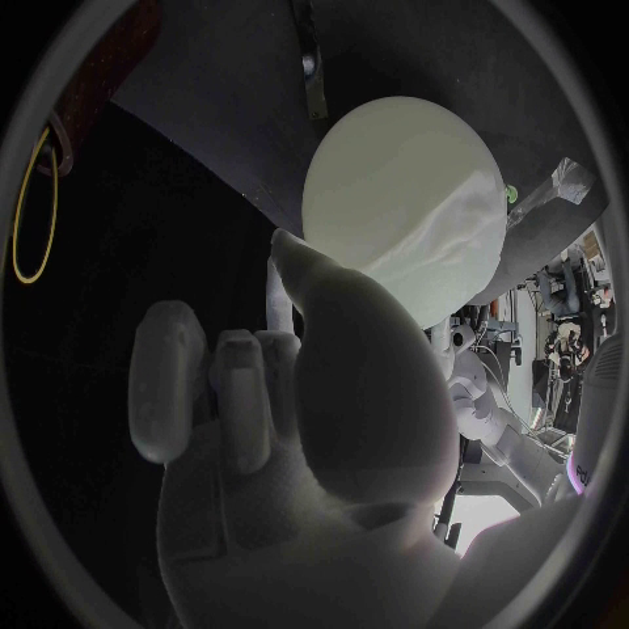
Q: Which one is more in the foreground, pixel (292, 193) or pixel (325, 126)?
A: pixel (325, 126)
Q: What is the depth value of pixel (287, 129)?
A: ~151 mm
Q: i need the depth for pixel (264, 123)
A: ~145 mm
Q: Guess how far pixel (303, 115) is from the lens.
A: ~136 mm
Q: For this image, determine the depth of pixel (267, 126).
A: ~148 mm
